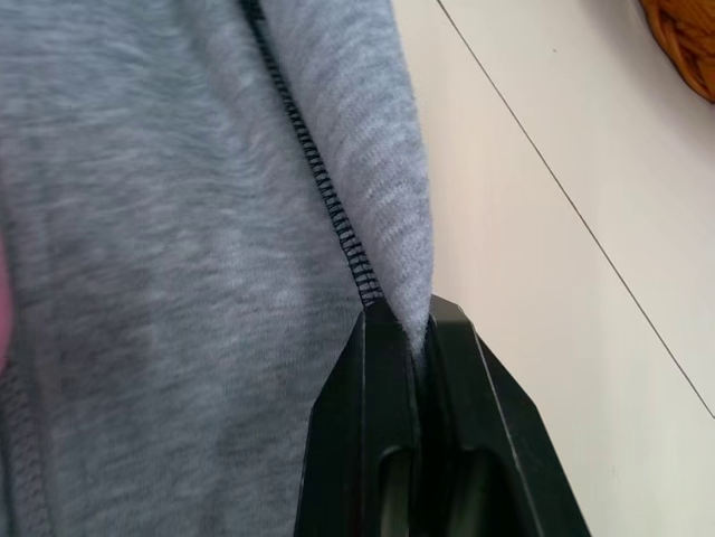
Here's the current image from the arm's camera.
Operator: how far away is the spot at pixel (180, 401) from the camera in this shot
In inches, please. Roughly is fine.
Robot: approximately 3 in
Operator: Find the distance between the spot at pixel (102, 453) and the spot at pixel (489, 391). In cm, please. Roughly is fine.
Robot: approximately 7 cm
